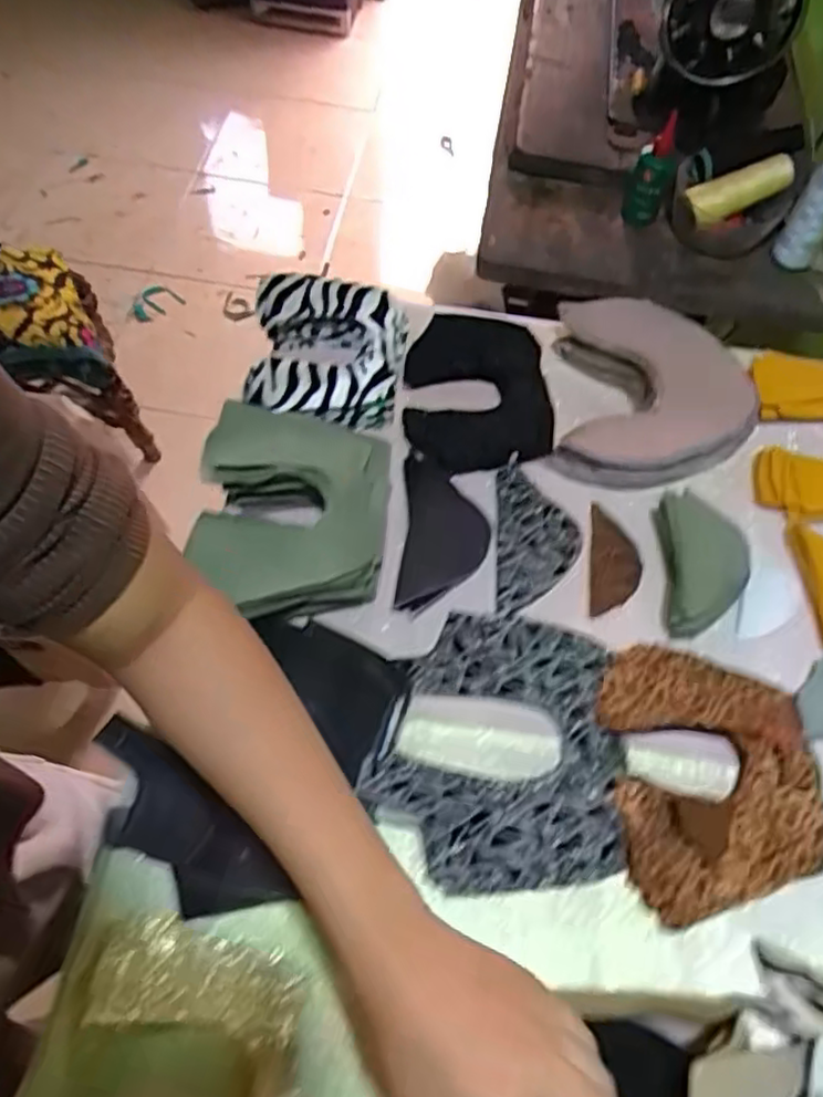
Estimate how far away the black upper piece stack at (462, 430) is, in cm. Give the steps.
Edges: (467, 315), (467, 473)
True size ~ 14.5 cm
Size in pixels = 473 - 315 = 158 px
Focal length ~ 760 px
Distance from the camera = focal length * true size / size in pixels = 760 * 14.5 / 158 = 69.7 cm
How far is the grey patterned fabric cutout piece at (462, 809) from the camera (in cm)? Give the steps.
Edges: (489, 616), (489, 895)
True size ~ 19.7 cm
Size in pixels = 895 - 616 = 279 px
Distance from the camera = focal length * true size / size in pixels = 760 * 19.7 / 279 = 53.7 cm
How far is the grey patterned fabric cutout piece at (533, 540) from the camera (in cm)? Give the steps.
Edges: (513, 464), (513, 614)
True size ~ 12.5 cm
Size in pixels = 614 - 464 = 150 px
Distance from the camera = focal length * true size / size in pixels = 760 * 12.5 / 150 = 63.3 cm
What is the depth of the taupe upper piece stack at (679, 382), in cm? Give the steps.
Edges: (561, 439), (748, 437)
True size ~ 17.1 cm
Size in pixels = sqrt((748 - 561)**2 + (439 - 437)**2) = 187 px
Distance from the camera = focal length * true size / size in pixels = 760 * 17.1 / 187 = 69.5 cm
